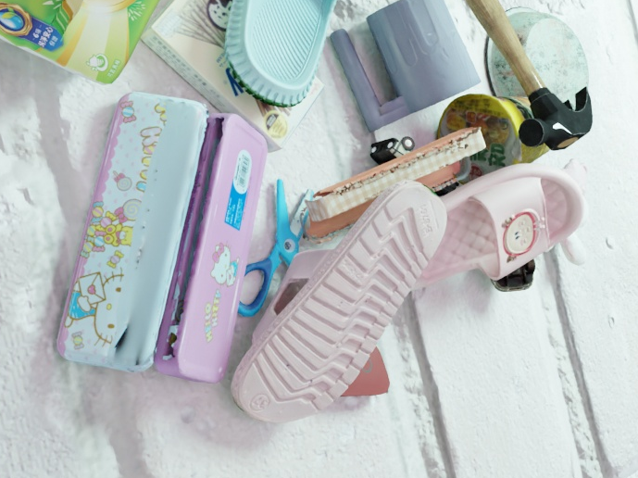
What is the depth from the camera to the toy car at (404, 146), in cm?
83.2
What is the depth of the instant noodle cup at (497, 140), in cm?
88.9
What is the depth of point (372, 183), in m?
0.741
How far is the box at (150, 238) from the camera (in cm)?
65.9
